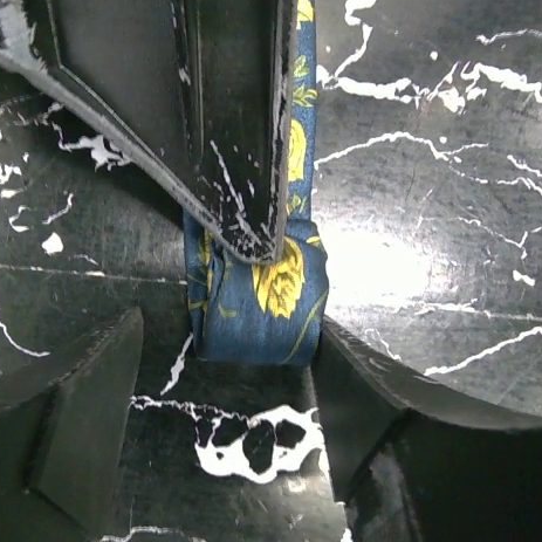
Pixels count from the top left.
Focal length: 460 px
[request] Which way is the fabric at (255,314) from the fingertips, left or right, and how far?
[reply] 1.0cm right
